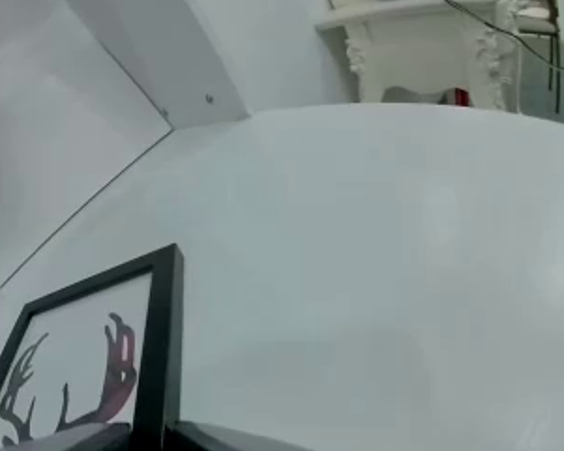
Prompt: Find the real distance, not the image one, between pixel (120, 335) and pixel (2, 300). [cm]
Response: 30.9 cm.

Prompt: What is the depth value of pixel (263, 345) (cm)?
Response: 11.7 cm.

Prompt: Determine whether pixel (139, 137) is located at a distance greater than 33 cm from the camera. (Y/N)
Response: Y.

Prompt: From the camera's point of view, is pixel (42, 328) or pixel (2, 300) farther away?
Response: Pixel (2, 300).

Prompt: which of pixel (120, 335) and pixel (293, 212) does the camera see from farther away
Response: Pixel (293, 212).

Prompt: What is the Euclidean distance between pixel (293, 212) and pixel (347, 330) (cm)?
Response: 8.7 cm.

